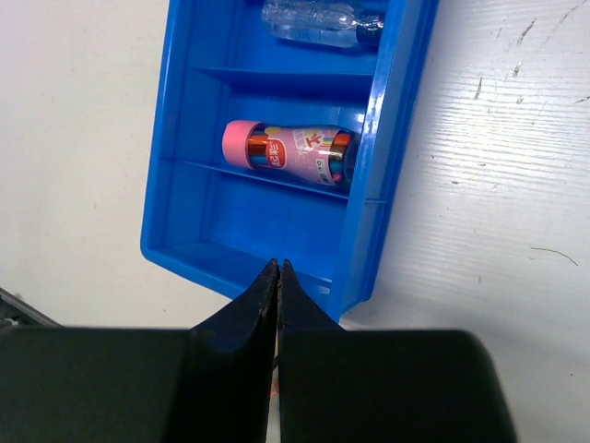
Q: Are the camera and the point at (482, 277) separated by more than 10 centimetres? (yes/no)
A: Yes
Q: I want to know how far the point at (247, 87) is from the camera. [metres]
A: 0.344 metres
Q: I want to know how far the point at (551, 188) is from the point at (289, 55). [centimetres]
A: 24.0 centimetres
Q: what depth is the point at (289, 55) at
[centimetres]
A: 33.2 centimetres
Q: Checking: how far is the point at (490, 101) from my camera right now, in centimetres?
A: 25.5 centimetres
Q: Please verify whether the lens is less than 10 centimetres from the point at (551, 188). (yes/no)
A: No
